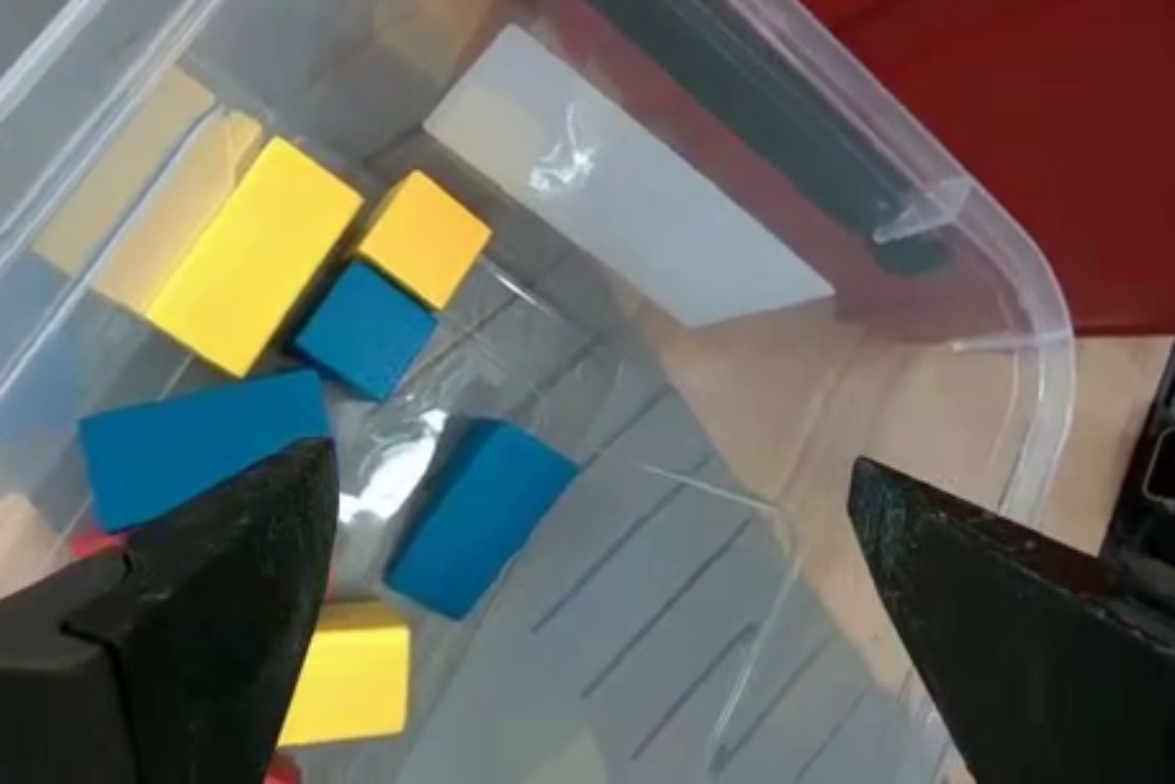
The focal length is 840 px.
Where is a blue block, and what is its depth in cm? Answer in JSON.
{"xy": [507, 476], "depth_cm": 27.7}
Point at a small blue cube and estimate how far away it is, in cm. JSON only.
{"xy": [368, 325], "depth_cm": 24.6}
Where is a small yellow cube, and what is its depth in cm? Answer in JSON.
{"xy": [428, 235], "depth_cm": 25.7}
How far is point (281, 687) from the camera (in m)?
0.09
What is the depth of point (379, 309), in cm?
24.8
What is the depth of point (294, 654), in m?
0.09
